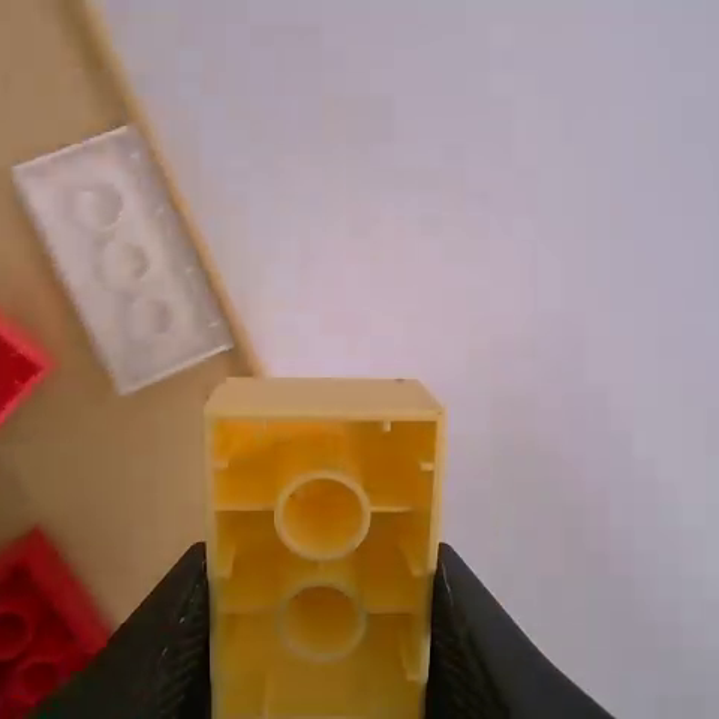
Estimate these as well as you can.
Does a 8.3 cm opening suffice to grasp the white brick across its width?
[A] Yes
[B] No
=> A
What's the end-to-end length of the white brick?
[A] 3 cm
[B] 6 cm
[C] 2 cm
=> B
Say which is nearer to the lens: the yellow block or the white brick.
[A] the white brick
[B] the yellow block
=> B
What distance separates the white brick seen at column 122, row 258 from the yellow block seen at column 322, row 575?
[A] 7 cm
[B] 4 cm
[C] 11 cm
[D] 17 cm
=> C
